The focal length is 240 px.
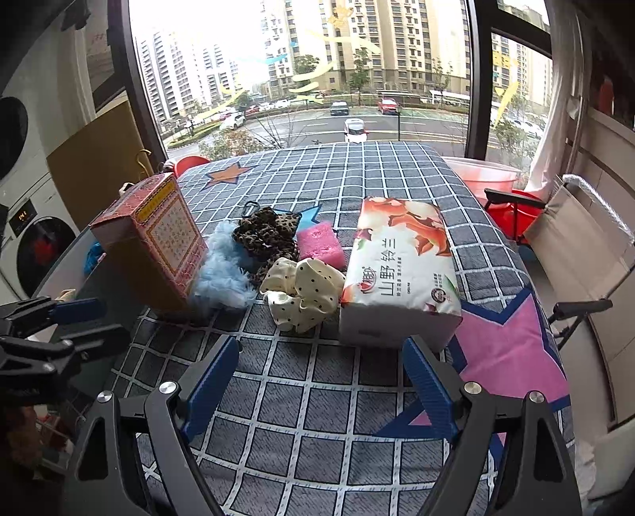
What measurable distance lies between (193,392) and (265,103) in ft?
4.158

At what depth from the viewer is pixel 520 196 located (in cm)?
57.4

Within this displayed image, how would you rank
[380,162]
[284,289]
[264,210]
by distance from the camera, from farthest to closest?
[380,162] → [264,210] → [284,289]

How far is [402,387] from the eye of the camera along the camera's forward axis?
17.7 cm

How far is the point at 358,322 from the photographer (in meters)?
0.183

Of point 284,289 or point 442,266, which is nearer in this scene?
point 442,266

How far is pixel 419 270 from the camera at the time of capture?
17.8 cm

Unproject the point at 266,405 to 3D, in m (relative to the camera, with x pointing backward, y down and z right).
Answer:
(-0.178, 0.110, -0.044)

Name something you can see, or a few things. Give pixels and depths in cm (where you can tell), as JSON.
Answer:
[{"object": "wide window", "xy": [317, 79]}, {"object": "tissue pack", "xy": [401, 273], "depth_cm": 17.9}, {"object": "tabletop", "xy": [357, 167], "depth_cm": 47.9}, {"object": "orange star", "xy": [230, 174], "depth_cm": 55.4}, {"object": "red basin", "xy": [483, 174], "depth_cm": 64.6}, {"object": "pink sponge", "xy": [319, 240], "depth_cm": 28.5}]

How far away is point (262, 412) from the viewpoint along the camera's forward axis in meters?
0.174

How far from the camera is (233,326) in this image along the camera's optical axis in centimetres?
23.9

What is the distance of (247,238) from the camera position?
277 mm

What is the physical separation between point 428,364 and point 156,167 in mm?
1538

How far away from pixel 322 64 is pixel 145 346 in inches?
47.53

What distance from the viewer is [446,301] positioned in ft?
0.522

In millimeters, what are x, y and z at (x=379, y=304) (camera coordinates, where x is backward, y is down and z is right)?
(-166, 23, 42)

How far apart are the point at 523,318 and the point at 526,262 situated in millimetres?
661

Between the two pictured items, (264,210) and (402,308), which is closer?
(402,308)
